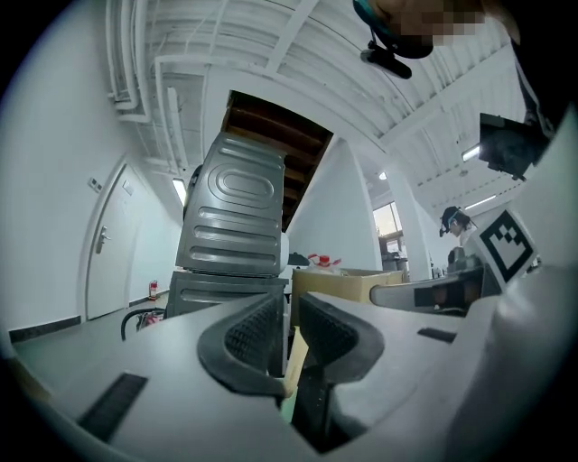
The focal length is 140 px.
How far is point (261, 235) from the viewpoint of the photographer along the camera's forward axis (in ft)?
2.147

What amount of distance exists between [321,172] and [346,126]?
72.7 centimetres

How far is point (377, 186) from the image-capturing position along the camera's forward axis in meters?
2.589

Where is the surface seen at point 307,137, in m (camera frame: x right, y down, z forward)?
(0.231, -1.118, 1.464)

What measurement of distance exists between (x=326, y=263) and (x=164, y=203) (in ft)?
11.382

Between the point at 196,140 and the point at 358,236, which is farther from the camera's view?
the point at 196,140

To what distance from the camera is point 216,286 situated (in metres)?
0.501

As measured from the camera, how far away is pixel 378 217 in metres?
3.448

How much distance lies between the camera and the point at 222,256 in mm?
547

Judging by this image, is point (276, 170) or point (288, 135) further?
point (288, 135)

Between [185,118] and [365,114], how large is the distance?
2266mm

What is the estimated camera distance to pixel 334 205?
5.073ft

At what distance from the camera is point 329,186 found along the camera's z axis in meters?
1.687

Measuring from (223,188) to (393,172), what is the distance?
7.647ft

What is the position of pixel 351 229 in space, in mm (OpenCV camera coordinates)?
(624, 2, 1272)

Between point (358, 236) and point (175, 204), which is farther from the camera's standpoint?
point (175, 204)

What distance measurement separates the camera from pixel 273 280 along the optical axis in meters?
0.619

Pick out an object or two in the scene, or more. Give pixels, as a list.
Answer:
- cream handle [293,357]
